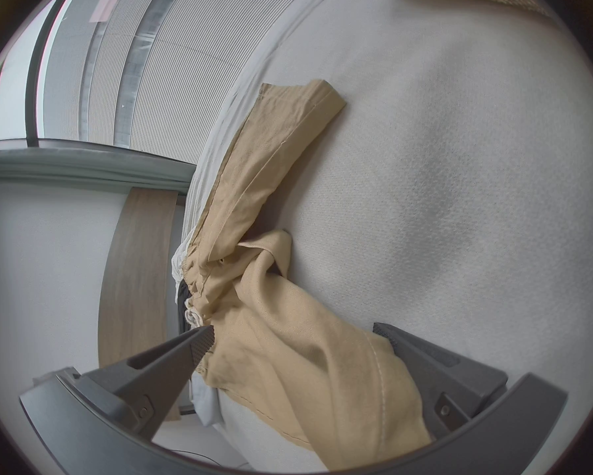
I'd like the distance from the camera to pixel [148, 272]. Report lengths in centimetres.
78.4
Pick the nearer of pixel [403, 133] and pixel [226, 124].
pixel [403, 133]
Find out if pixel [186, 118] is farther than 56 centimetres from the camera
Yes.
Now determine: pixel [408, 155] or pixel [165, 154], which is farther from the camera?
pixel [165, 154]
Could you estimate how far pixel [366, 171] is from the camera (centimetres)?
8.9
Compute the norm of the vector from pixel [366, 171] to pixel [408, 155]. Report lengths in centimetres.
2.5
